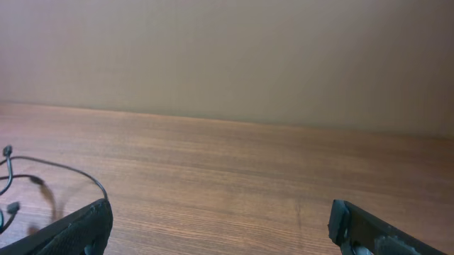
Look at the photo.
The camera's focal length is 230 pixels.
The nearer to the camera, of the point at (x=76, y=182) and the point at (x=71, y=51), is the point at (x=76, y=182).
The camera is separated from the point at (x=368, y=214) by 78 millimetres.
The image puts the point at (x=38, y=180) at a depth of 387 millimetres.
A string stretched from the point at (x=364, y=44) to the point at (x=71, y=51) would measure 748 millimetres.
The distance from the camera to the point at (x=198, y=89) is 619 millimetres.
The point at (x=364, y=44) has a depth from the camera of 518 millimetres.
